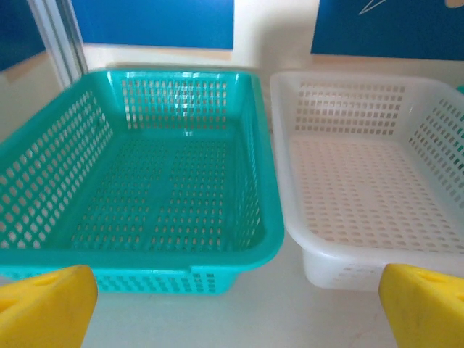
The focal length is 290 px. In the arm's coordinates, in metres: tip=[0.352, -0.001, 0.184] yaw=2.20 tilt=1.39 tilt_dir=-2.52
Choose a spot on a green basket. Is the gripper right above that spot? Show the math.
Green basket: pixel (139, 179)
Where the gripper would land: below the picture
Error right in the picture ≈ -0.124 m
Error up in the picture ≈ 0.254 m
Picture right, in the arm's axes = (cos(yaw), sin(yaw)) = (cos(2.20), sin(2.20)) = (-0.589, 0.808)
Picture up, in the arm's axes = (-sin(yaw), cos(yaw)) = (-0.808, -0.589)
Move = error right × picture right + error up × picture up = -0.124 × (-0.589, 0.808) + 0.254 × (-0.808, -0.589) = (-0.132, -0.250) m
New position = tip + move = (0.352, -0.001) + (-0.132, -0.250) = (0.220, -0.251) m
Length of the move = √((-0.132)² + (-0.250)²) = 0.283 m
Lined up (within 0.02 m)? 0.283 ≥ 0.02, so no
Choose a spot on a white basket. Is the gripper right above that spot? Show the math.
White basket: pixel (370, 152)
Where the gripper would land: below the picture
Error right in the picture ≈ 0.219 m
Error up in the picture ≈ 0.328 m
Picture right, in the arm's axes = (cos(yaw), sin(yaw)) = (cos(2.20), sin(2.20)) = (-0.589, 0.808)
Picture up, in the arm's axes = (-sin(yaw), cos(yaw)) = (-0.808, -0.589)
Move = error right × picture right + error up × picture up = 0.219 × (-0.589, 0.808) + 0.328 × (-0.808, -0.589) = (-0.394, -0.016) m
New position = tip + move = (0.352, -0.001) + (-0.394, -0.016) = (-0.042, -0.017) m
Length of the move = √((-0.394)² + (-0.016)²) = 0.394 m
Lined up (within 0.02 m)? 0.394 ≥ 0.02, so no
